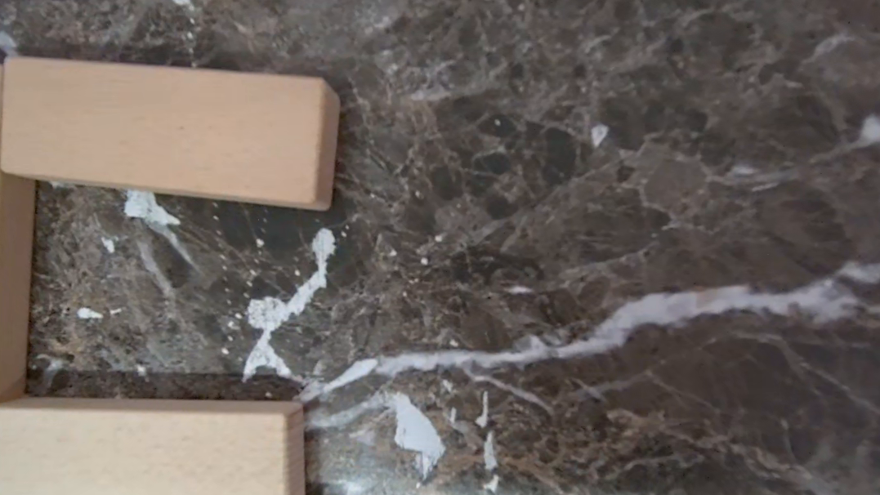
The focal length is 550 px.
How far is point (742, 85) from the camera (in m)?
0.14
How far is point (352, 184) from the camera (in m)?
0.15
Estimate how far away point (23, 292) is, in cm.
16.3
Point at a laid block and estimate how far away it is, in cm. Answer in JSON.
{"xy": [169, 129], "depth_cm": 14.2}
